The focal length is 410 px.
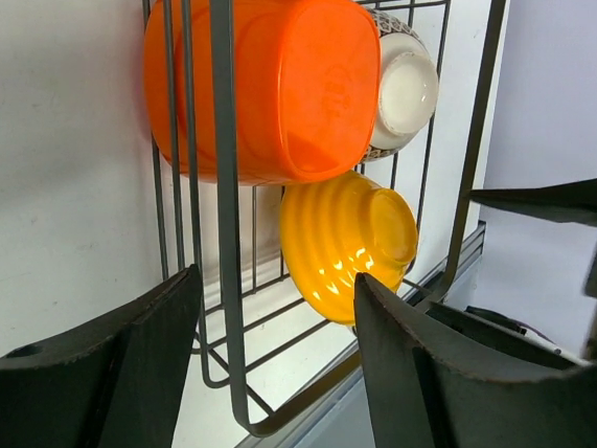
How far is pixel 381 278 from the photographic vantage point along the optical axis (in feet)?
0.891

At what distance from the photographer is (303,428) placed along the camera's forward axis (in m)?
0.456

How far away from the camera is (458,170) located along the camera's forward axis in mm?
621

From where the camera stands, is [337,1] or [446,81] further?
[446,81]

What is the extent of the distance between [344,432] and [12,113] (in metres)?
0.524

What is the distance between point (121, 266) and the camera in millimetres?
243

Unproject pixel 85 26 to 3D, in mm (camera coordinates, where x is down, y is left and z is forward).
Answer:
(-96, 103, 197)

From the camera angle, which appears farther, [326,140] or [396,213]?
[396,213]

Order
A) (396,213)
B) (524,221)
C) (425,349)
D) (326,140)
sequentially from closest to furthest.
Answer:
1. (425,349)
2. (326,140)
3. (396,213)
4. (524,221)

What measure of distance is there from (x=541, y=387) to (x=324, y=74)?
0.547 feet

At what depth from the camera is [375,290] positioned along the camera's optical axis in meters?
0.123

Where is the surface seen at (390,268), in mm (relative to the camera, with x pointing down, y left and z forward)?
(30, -62, 275)

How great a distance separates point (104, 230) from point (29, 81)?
83mm

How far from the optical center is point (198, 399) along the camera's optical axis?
32.1 cm

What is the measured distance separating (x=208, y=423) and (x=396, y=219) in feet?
0.747

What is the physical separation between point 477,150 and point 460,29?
266 mm

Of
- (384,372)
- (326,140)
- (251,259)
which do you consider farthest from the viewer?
(251,259)

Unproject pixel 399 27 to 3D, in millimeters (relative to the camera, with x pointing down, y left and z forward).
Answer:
(-128, -66, 269)

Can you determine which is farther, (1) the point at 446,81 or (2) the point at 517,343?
(1) the point at 446,81

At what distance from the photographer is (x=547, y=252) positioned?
73.7cm

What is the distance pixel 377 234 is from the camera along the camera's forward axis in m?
0.272

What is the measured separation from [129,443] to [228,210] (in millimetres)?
81

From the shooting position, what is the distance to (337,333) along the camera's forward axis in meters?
0.464
